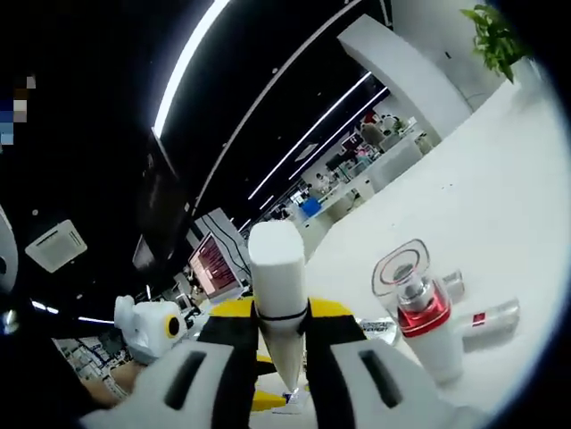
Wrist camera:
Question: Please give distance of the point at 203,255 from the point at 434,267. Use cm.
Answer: 75.2

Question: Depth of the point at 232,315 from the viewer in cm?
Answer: 8.1

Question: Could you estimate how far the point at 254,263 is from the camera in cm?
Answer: 7.3

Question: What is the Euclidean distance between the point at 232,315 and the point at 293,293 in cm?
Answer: 3.4

